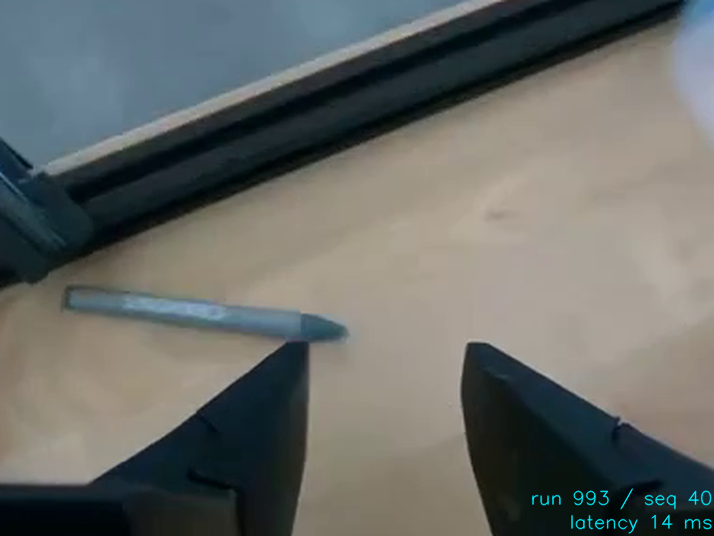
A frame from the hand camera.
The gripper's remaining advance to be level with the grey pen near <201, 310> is 7.7 cm.
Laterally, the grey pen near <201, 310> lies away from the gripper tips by 5.3 cm to the left.
